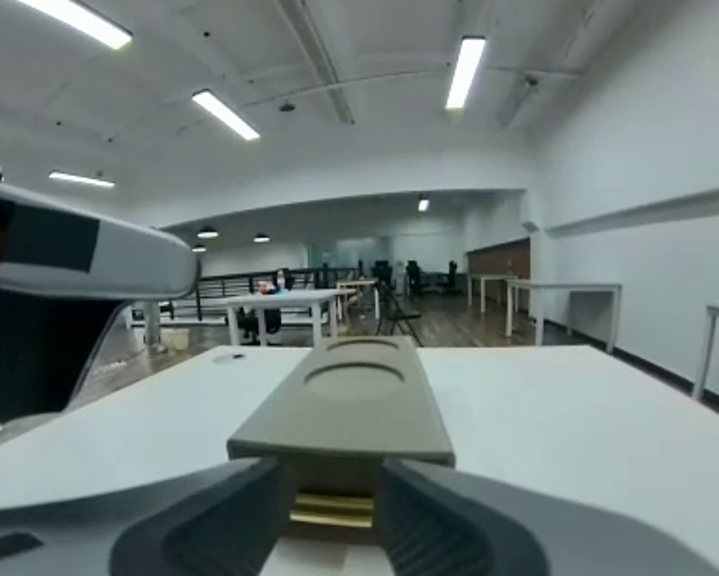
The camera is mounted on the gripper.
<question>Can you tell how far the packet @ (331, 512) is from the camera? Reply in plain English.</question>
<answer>In camera coordinates, the packet @ (331, 512) has a depth of 0.4 feet.</answer>
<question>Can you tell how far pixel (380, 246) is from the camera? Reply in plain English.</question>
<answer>In camera coordinates, pixel (380, 246) has a depth of 19.7 feet.</answer>
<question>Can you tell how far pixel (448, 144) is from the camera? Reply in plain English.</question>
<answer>In camera coordinates, pixel (448, 144) has a depth of 13.4 feet.</answer>
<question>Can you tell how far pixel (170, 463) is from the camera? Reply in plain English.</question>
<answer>In camera coordinates, pixel (170, 463) has a depth of 0.6 feet.</answer>
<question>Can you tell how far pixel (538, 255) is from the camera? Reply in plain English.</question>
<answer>In camera coordinates, pixel (538, 255) has a depth of 13.1 feet.</answer>
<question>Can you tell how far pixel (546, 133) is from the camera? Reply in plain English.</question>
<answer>In camera coordinates, pixel (546, 133) has a depth of 11.1 feet.</answer>
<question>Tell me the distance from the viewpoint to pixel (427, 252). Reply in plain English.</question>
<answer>The estimated depth of pixel (427, 252) from the camera is 19.4 feet.</answer>
